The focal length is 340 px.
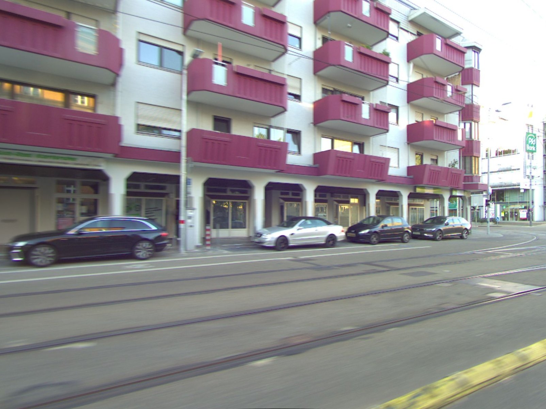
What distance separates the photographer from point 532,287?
22.2 ft

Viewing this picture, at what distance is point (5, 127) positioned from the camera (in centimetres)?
1055

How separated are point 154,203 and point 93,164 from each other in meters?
5.10

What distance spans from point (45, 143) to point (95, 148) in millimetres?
1442

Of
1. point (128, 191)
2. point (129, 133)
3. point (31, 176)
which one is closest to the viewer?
point (129, 133)

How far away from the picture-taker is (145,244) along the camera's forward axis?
11.9m

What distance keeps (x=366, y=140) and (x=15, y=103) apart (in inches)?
682

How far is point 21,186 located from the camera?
587 inches

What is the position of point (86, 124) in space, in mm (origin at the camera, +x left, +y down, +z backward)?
(6337, -2635, -11621)

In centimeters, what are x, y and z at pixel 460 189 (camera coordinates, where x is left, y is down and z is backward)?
(-1503, -113, -2651)

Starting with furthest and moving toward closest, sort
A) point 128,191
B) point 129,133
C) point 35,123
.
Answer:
1. point 128,191
2. point 129,133
3. point 35,123

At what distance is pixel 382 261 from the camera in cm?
1046

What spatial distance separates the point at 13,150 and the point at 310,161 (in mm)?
12877

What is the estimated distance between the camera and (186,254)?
12.5 m

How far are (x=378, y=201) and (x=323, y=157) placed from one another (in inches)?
455

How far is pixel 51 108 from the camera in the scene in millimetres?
11055

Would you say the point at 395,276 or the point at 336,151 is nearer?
the point at 395,276

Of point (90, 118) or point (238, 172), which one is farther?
point (238, 172)

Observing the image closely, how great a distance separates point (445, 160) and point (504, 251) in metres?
14.0

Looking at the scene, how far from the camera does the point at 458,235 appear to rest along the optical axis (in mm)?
22292

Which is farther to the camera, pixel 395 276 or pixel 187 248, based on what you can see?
pixel 187 248

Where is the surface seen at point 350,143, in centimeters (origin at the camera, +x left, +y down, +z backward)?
(-479, -359, -2052)

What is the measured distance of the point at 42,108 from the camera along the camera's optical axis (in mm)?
10943
